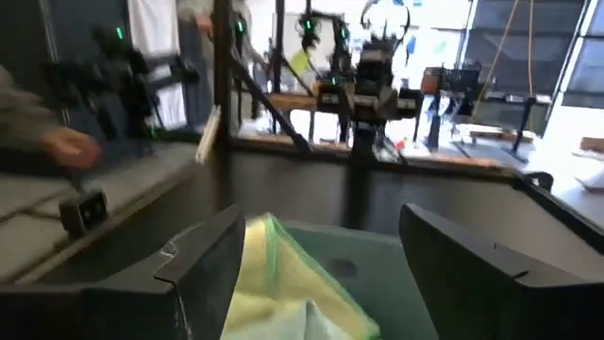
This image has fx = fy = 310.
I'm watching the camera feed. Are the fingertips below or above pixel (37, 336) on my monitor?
Above

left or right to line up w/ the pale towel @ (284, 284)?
Left

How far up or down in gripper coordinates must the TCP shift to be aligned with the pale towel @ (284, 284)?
Down 90 mm

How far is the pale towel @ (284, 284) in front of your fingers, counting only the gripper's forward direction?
Around 72 mm

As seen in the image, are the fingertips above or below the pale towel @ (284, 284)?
Above

